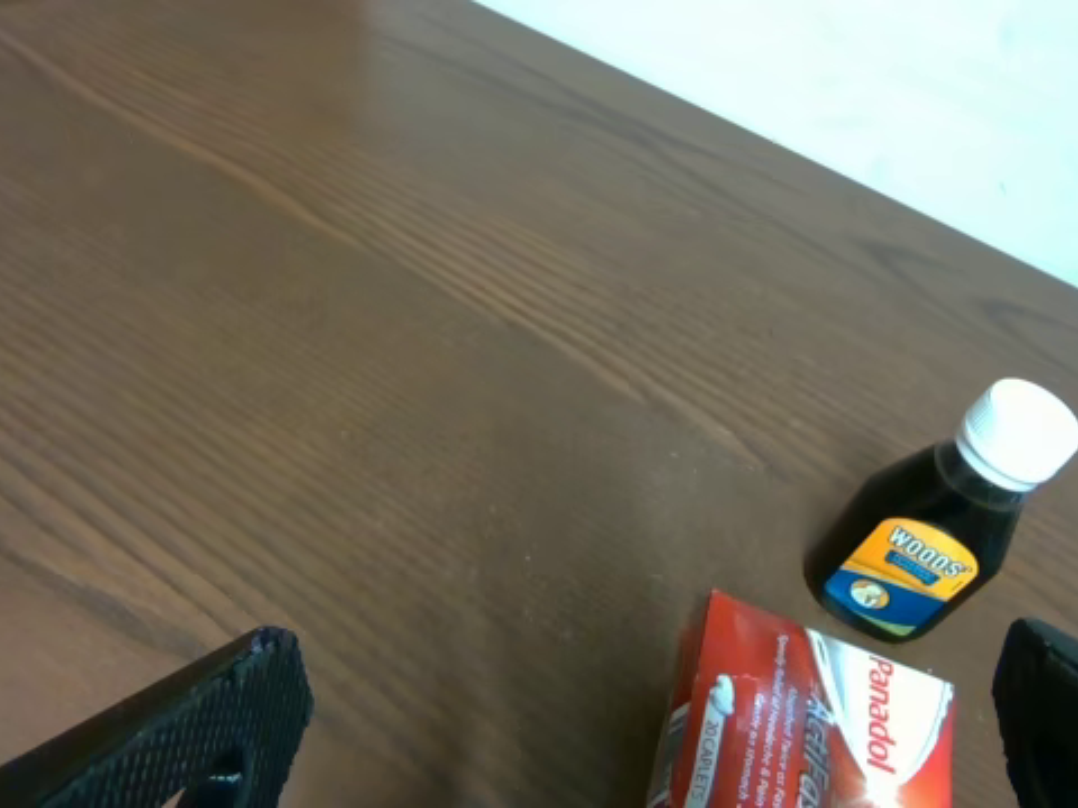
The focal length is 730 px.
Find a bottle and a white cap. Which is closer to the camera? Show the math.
Bottle: pixel (910, 551), depth: about 24.7 cm
White cap: pixel (1020, 436), depth: about 21.3 cm
Compare the depths: 21.3 < 24.7
Closer to the camera: white cap
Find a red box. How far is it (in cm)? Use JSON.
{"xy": [811, 726], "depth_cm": 21.4}
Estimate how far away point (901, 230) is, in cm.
54.7
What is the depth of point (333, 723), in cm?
21.1
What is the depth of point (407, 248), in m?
0.373
